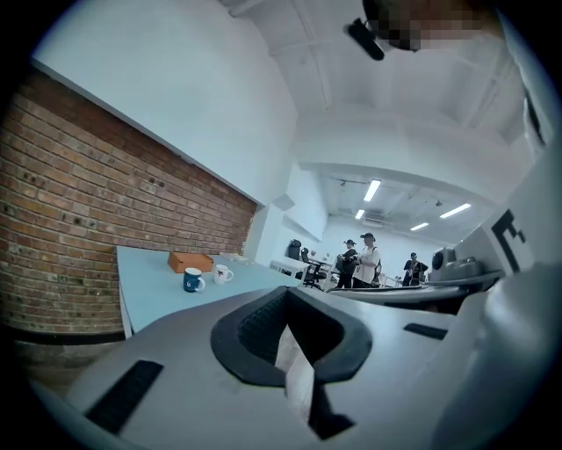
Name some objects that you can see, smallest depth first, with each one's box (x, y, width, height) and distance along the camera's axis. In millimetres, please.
- blue mug: [184, 268, 21, 25], 456 mm
- brown cardboard box: [168, 252, 45, 21], 561 mm
- white mug: [213, 265, 21, 20], 630 mm
- white desk: [270, 257, 39, 21], 1796 mm
- black office chair: [296, 248, 32, 43], 2862 mm
- black office chair: [286, 240, 15, 20], 2888 mm
- white desk: [309, 258, 25, 32], 3759 mm

